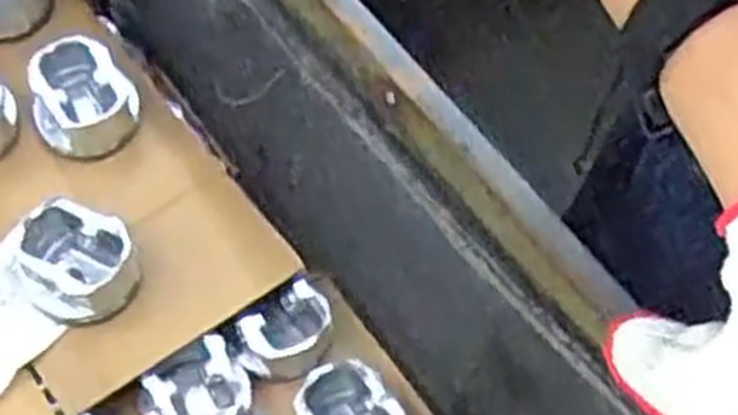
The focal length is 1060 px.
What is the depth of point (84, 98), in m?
0.925
